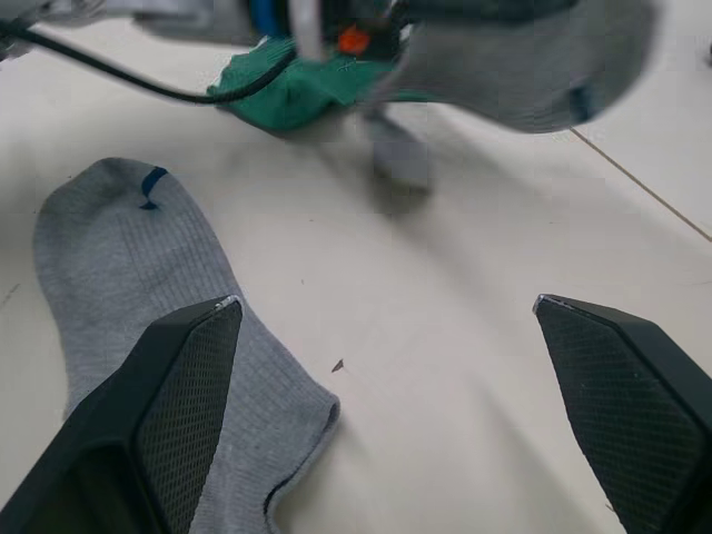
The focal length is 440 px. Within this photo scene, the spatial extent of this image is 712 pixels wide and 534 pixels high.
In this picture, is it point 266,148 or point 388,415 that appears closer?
point 388,415

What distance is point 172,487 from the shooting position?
0.065 meters

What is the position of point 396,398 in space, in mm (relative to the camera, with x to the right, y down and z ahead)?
(17, 55, 179)

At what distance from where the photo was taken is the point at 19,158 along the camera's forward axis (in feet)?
0.803

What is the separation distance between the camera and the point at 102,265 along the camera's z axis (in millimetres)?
199

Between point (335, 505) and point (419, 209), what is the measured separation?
0.157 m

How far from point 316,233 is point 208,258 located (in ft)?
0.187

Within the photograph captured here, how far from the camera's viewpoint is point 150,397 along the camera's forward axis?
0.061m

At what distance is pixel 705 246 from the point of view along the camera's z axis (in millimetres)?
250

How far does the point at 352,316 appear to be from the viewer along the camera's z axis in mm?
201

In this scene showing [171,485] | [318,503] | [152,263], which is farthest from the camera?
[152,263]

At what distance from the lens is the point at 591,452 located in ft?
0.262

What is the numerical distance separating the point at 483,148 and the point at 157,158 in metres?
0.203

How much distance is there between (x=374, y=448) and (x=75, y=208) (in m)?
0.189

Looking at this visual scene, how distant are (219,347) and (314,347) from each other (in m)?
0.102

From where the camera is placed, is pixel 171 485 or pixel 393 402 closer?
pixel 171 485

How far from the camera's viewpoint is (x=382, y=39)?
199 millimetres

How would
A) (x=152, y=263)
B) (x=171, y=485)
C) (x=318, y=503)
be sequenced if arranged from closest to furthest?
(x=171, y=485)
(x=318, y=503)
(x=152, y=263)

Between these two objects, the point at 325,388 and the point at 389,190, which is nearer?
the point at 325,388

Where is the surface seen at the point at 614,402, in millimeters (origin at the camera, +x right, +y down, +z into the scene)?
(44, 23, 73)

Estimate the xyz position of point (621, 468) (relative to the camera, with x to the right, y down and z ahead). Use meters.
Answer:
(0.044, 0.033, 0.071)

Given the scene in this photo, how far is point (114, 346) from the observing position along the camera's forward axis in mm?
179

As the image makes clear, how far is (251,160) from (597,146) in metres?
0.235
